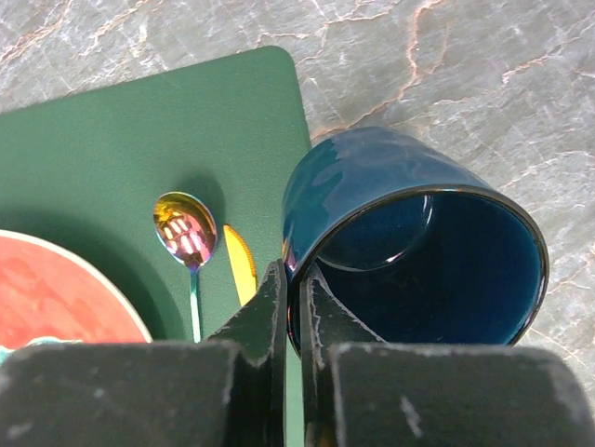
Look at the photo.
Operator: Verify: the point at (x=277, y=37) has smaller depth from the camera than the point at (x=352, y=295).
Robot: No.
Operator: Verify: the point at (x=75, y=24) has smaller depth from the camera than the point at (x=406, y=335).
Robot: No.
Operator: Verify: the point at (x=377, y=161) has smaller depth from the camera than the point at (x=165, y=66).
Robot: Yes.
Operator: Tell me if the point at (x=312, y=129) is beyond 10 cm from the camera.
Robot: Yes.
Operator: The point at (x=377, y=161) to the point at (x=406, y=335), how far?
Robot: 7.6 cm.
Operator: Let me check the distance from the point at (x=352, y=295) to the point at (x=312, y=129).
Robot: 10.7 cm.
